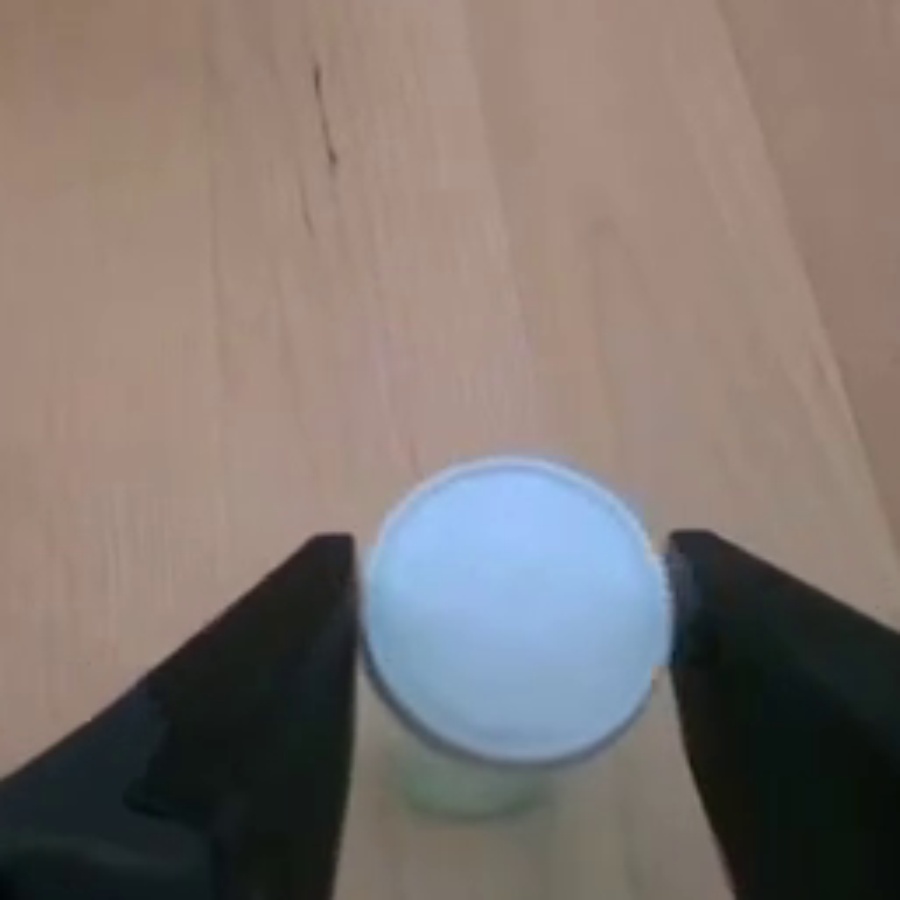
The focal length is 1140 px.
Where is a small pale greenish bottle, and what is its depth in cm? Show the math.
Location: (516, 628)
Edges: (464, 462), (566, 768)
Apparent size = √((566 − 464)² + (768 − 462)²) = 323 px
Real size ≈ 2.7 cm
Depth = focal length × real size / apparent size = 1140 × 2.7 / 323 = 9.5 cm
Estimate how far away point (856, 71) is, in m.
0.21
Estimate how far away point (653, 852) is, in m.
0.14
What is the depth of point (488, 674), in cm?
9.1
